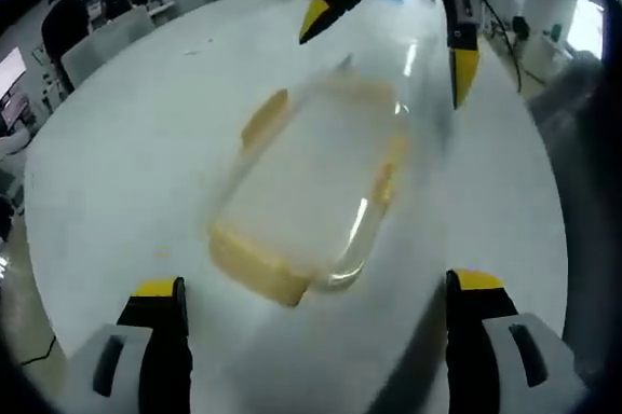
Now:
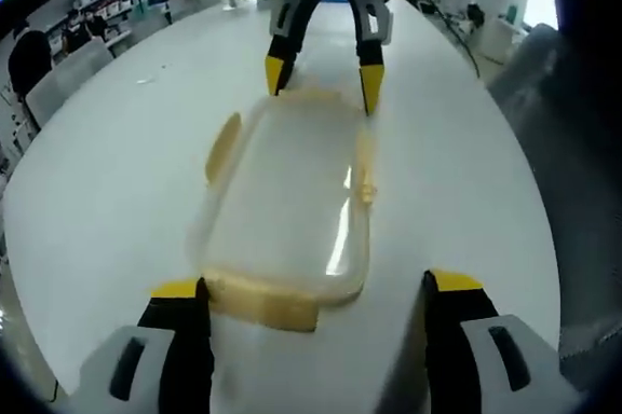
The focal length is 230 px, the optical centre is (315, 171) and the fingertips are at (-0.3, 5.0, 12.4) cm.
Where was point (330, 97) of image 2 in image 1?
[381, 89]
